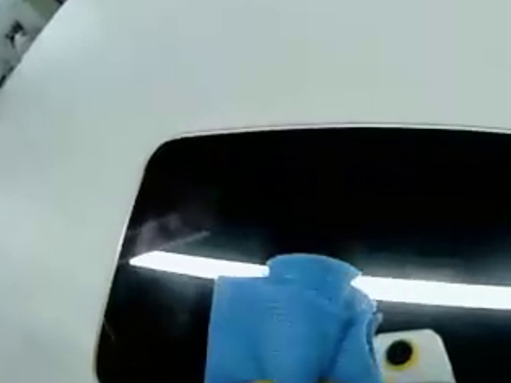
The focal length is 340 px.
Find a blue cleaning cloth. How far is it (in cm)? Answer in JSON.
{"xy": [293, 328], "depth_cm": 10.7}
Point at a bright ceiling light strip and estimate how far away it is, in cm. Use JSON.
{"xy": [386, 289], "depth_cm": 13.3}
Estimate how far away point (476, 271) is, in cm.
12.2
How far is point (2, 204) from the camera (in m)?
0.289
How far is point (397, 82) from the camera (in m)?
0.172
